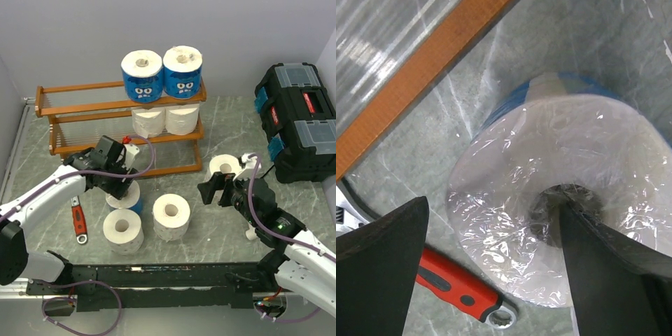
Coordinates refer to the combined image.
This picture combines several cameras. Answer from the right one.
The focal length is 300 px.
Lateral offset direction of the blue-wrapped roll @ x=601, y=161 relative to the TCP: left or right?
[A] left [B] right
=> B
